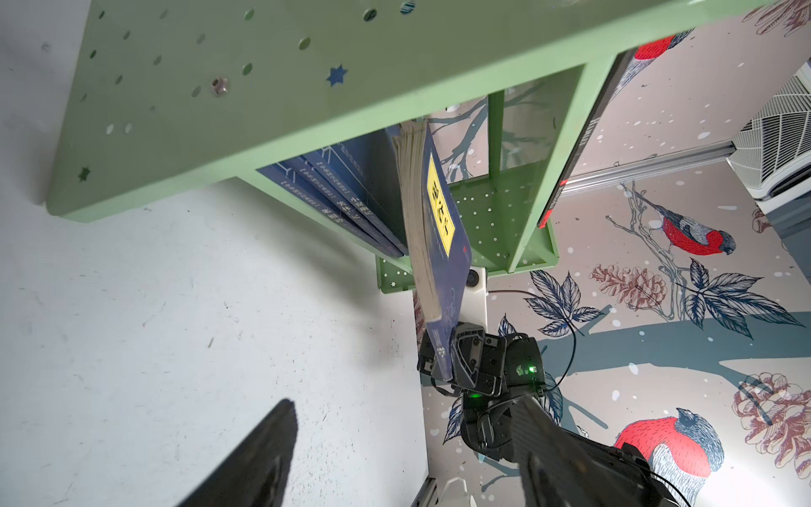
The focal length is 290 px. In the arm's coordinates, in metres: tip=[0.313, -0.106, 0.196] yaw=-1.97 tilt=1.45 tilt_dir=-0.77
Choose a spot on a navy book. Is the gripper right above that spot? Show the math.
Navy book: at (302, 167)
Going straight down, the gripper lands at: (38, 449)
Offset right in the image ≈ -0.036 m (measured parallel to the ground, though from here the point appears right of the landing spot)
Offset up in the image ≈ 0.100 m
Image right, in the arm's axes = (cos(yaw), sin(yaw)) = (cos(-1.97), sin(-1.97)) = (-0.389, -0.921)
Image up, in the arm's axes = (-sin(yaw), cos(yaw)) = (0.921, -0.389)
Move = offset right * image right + offset up * image up = -0.036 * (-0.389, -0.921) + 0.100 * (0.921, -0.389) = (0.106, -0.006) m
Goal = tip + move = (0.313, -0.106) + (0.106, -0.006) = (0.419, -0.112) m
Length of the move = sqrt(0.106^2 + (-0.006)^2) = 0.106 m
Lined up (within 0.02 m)? 0.106 >= 0.02, so no
